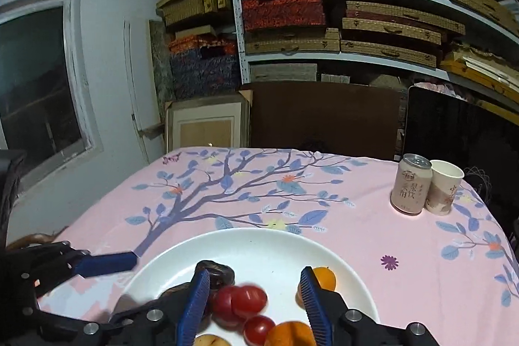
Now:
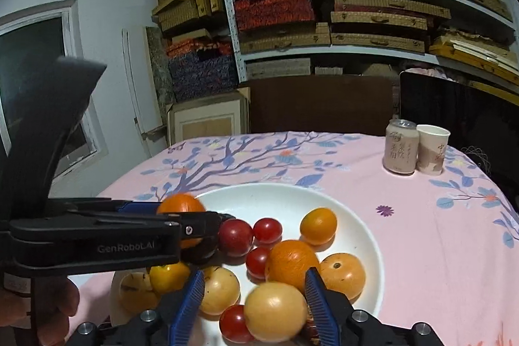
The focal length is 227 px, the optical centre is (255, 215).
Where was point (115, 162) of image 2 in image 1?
[110, 160]
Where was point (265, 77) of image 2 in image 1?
[268, 80]
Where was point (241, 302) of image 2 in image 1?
out of view
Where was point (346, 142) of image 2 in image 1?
[353, 168]
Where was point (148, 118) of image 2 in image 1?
[146, 115]
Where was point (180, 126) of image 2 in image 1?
[178, 126]
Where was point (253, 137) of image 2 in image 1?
[254, 154]
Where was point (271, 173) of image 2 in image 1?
[272, 205]
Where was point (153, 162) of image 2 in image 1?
[147, 174]
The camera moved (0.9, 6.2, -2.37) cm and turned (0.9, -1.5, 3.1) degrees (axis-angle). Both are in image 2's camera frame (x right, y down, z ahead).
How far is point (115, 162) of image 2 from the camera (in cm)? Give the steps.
In image 1: (110, 160)
Lens distortion: too large to triangulate
Estimated depth ≈ 123.3 cm
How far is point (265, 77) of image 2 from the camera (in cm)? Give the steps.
In image 1: (268, 80)
Lens distortion: too large to triangulate
Estimated depth ≈ 119.0 cm
